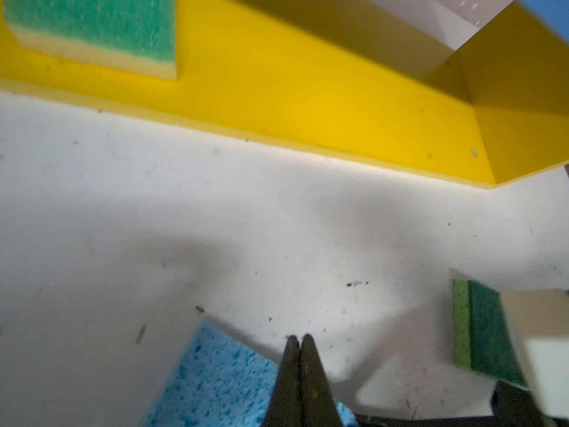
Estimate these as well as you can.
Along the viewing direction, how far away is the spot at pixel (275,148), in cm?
18.4 centimeters
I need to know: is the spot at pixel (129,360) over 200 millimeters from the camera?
no
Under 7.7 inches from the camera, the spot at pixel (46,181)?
yes
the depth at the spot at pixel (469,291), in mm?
204 millimeters
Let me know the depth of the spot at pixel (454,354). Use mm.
200 millimeters
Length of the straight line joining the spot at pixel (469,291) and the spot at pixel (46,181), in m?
0.304 meters
